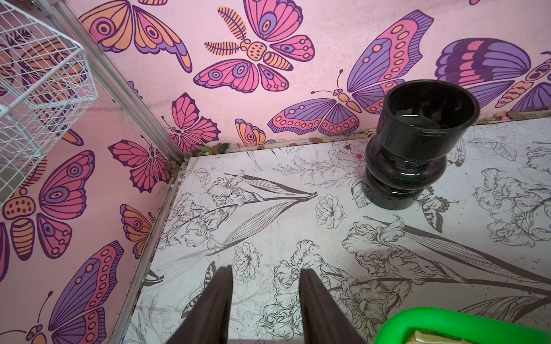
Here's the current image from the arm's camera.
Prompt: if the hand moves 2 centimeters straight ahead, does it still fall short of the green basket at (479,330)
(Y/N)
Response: Y

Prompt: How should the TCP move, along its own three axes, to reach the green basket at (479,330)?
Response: 19.2 centimeters right, then 11.3 centimeters down, then 3.1 centimeters forward

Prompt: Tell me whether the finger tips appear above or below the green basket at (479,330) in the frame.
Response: above

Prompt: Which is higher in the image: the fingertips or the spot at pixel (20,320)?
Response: the fingertips

